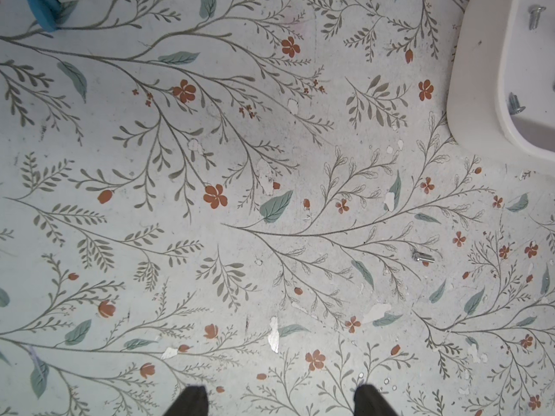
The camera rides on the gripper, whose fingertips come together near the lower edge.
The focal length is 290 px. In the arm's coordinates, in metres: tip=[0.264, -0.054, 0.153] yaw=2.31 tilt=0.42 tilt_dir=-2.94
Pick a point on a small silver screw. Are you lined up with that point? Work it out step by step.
Small silver screw: pixel (536, 8)
Spot straight below the gripper: (246, 283)
Offset right in the image ≈ 0.263 m
Offset up in the image ≈ 0.222 m
Image right, in the arm's axes = (cos(yaw), sin(yaw)) = (cos(2.31), sin(2.31)) = (-0.674, 0.739)
Image up, in the arm's axes = (-sin(yaw), cos(yaw)) = (-0.739, -0.674)
Move = offset right × image right + offset up × image up = 0.263 × (-0.674, 0.739) + 0.222 × (-0.739, -0.674) = (-0.341, 0.045) m
Goal = tip + move = (0.264, -0.054) + (-0.341, 0.045) = (-0.077, -0.009) m
Distance to move = √((-0.341)² + 0.045²) = 0.344 m
Lined up (within 0.02 m)? 0.344 ≥ 0.02, so no
